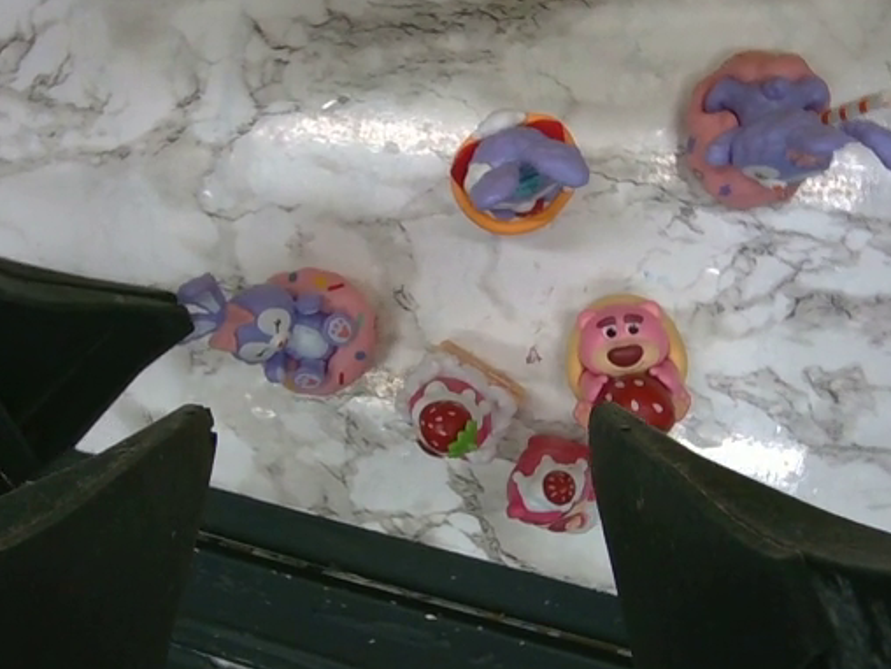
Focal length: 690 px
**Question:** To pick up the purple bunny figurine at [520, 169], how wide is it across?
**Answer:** Approximately 3.3 centimeters.

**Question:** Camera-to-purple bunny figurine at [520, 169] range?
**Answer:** About 24.2 centimeters from the camera.

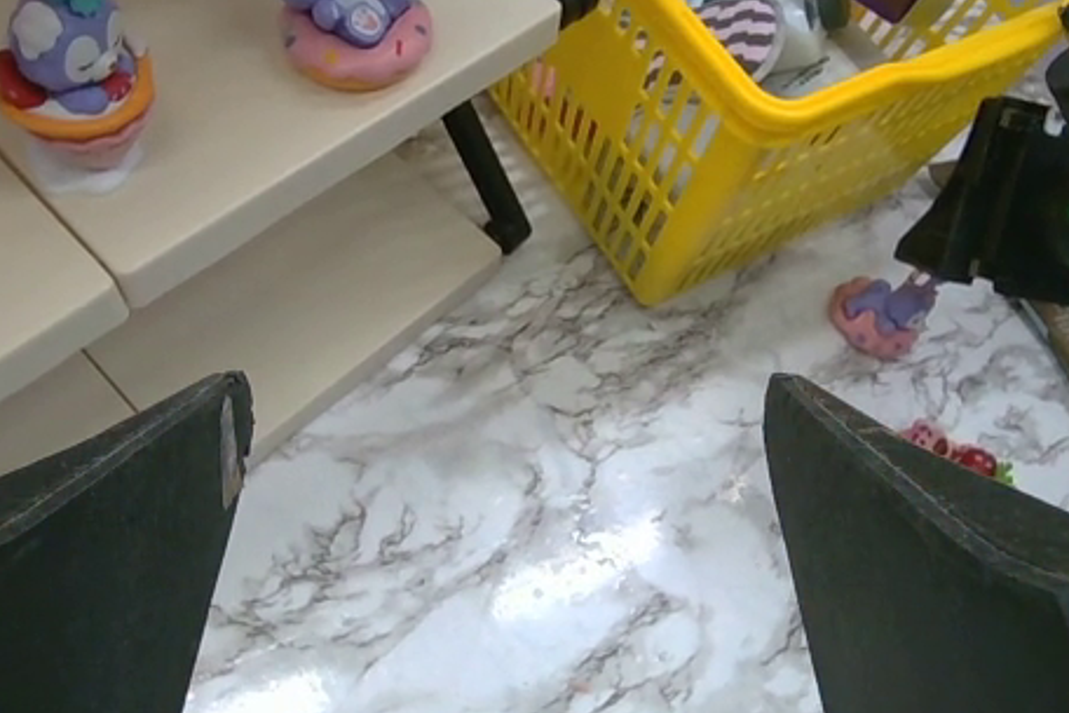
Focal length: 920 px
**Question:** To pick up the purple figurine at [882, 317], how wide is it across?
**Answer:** Approximately 6.1 centimeters.

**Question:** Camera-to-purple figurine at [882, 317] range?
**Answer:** About 61.1 centimeters from the camera.

